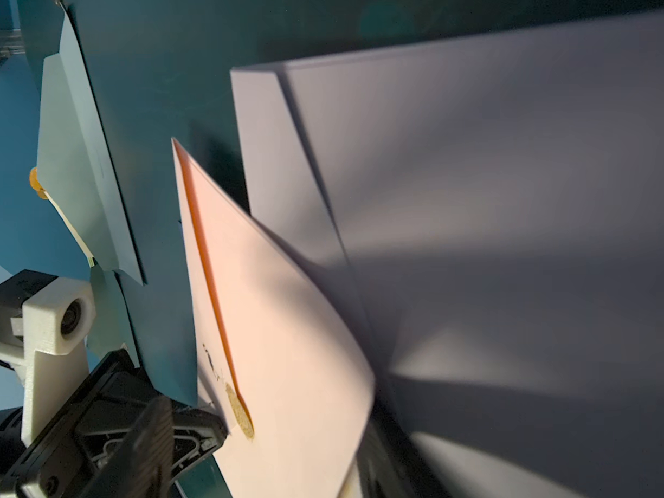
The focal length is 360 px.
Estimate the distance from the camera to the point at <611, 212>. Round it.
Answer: 5 centimetres
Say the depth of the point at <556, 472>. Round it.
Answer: 7 centimetres
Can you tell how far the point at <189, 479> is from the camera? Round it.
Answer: 36 centimetres
